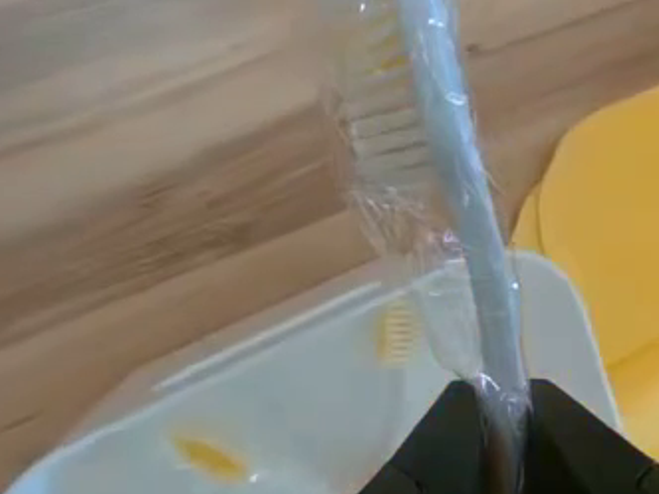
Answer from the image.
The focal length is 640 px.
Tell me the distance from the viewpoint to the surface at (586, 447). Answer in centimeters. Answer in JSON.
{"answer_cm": 7.3}
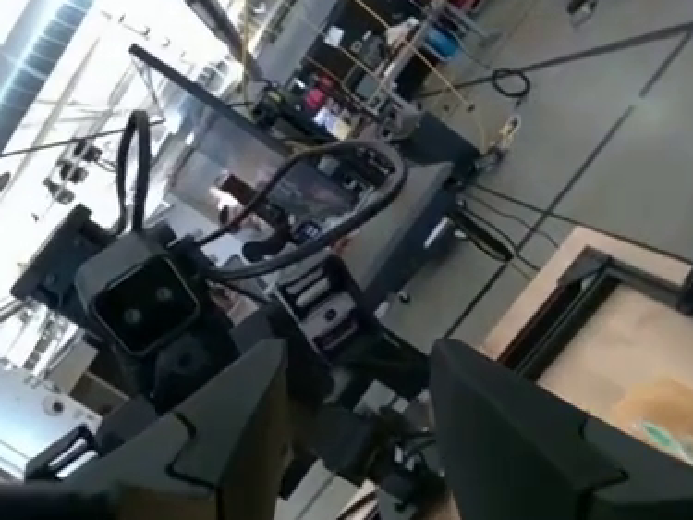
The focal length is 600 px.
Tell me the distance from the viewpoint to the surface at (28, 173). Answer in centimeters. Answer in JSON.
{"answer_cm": 426.5}
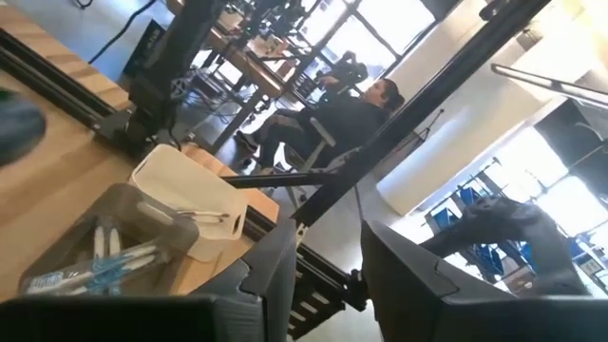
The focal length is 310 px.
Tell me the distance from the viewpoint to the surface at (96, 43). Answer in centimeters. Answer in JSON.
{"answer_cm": 235.8}
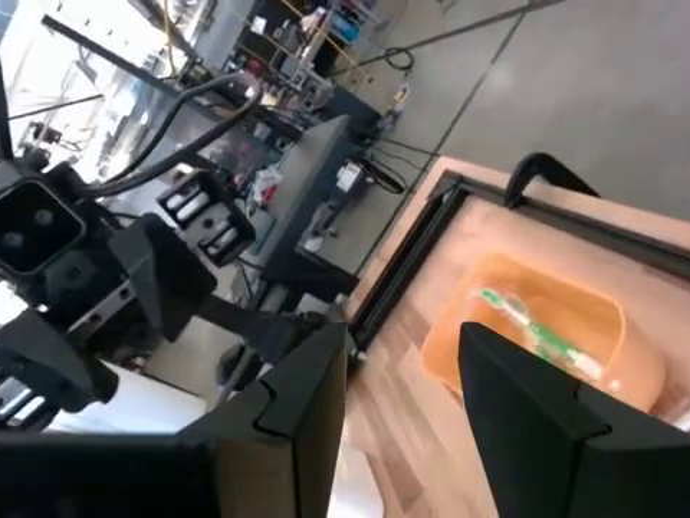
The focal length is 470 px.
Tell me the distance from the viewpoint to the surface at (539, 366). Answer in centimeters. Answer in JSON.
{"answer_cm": 7.9}
